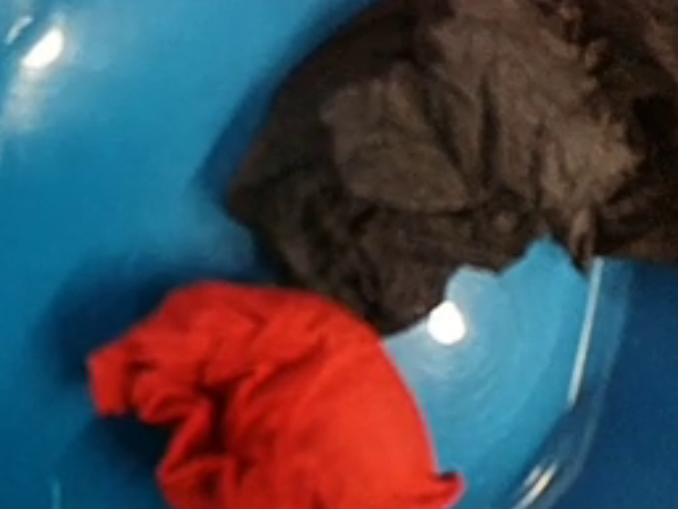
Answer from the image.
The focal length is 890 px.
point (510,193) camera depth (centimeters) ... 7.9
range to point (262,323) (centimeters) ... 7.7
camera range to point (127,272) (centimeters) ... 8.5
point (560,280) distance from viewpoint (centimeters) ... 10.1
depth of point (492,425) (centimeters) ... 9.9
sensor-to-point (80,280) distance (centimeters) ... 8.3
